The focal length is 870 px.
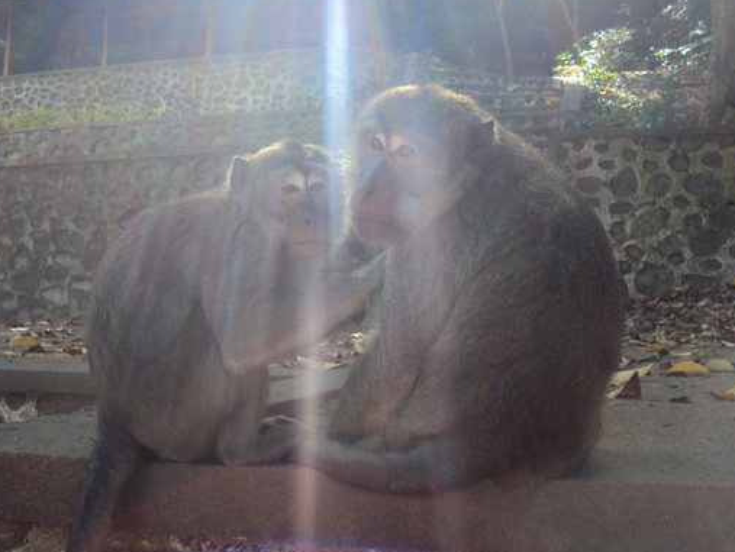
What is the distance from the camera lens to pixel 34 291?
10997 mm

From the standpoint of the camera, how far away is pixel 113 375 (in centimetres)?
279

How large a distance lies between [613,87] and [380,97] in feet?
50.7

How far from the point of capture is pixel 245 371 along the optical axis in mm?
2795

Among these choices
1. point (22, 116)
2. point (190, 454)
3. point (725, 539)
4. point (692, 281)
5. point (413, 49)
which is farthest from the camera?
point (413, 49)

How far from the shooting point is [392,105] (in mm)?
2681

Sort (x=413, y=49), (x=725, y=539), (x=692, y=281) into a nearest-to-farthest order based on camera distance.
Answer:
(x=725, y=539), (x=692, y=281), (x=413, y=49)

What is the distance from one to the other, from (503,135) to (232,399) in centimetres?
121

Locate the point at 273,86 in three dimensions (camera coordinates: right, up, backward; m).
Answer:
(-2.02, 4.07, -18.36)

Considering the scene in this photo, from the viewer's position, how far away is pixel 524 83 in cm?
2005

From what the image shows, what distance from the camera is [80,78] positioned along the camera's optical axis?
19.8m

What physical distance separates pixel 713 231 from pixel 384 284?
6761 mm

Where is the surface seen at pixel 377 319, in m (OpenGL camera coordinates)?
(0.03, -0.13, -2.53)

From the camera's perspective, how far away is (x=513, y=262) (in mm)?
2358

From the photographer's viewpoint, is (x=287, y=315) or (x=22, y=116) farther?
(x=22, y=116)

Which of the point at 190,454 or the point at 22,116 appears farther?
the point at 22,116

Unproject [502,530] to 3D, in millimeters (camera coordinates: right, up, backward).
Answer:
(349, -663, -2304)

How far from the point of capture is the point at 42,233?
11.1 meters

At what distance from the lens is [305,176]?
3048 mm

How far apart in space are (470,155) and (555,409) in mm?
784

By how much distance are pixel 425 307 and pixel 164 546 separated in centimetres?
117

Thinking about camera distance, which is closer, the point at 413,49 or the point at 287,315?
the point at 287,315

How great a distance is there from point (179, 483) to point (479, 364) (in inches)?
41.0
